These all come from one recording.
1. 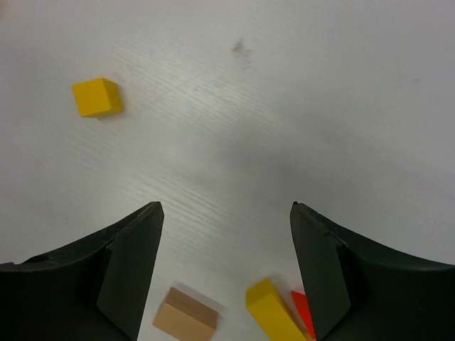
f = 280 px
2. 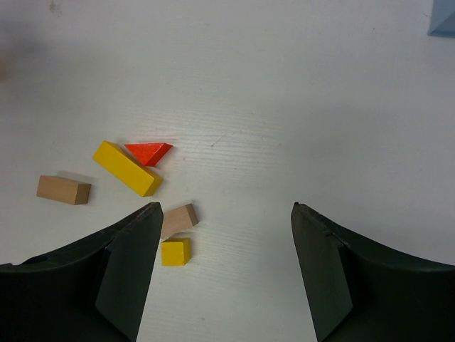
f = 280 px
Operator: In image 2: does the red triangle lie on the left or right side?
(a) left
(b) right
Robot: (a) left
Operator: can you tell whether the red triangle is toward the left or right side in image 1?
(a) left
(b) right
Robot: (b) right
